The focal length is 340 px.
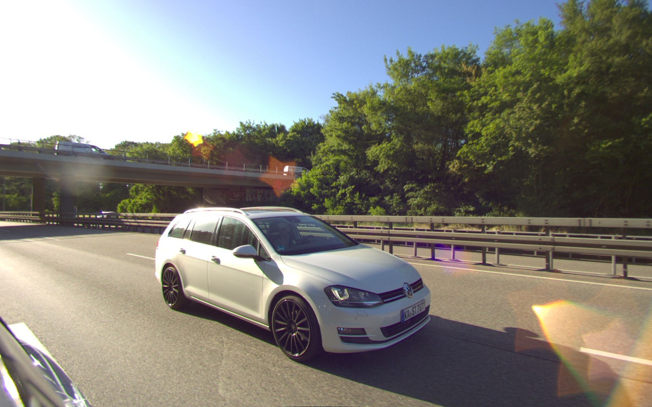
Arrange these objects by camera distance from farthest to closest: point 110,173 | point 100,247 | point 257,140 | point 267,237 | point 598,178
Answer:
point 257,140
point 110,173
point 598,178
point 100,247
point 267,237

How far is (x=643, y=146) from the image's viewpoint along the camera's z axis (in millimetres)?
19696

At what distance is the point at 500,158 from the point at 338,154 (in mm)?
17146

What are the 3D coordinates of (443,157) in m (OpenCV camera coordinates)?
(11.22, -3.95, 30.98)

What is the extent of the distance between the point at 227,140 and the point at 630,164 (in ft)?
178

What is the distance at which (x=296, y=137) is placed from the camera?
2591 inches

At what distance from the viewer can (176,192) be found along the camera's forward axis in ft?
197

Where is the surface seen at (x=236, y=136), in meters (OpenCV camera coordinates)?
(-15.23, -11.55, 60.80)

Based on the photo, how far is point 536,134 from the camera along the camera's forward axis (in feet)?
66.2

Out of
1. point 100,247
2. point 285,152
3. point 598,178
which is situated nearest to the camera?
point 100,247

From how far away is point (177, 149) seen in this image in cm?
5761

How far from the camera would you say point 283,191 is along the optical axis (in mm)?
42533

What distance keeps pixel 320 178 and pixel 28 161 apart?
26.5 m

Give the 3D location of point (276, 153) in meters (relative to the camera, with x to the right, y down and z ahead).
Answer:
(-8.50, -9.04, 64.88)

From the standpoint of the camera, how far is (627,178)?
1985 centimetres

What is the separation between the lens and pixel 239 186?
45003 millimetres

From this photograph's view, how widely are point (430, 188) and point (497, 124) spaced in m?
7.40

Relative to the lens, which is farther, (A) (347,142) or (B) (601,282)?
(A) (347,142)

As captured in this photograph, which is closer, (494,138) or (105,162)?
(494,138)

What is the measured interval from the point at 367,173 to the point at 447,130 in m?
11.1

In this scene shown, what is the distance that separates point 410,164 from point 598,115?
1297 centimetres

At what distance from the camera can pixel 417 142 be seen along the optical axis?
2817 cm

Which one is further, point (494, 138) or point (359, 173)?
point (359, 173)
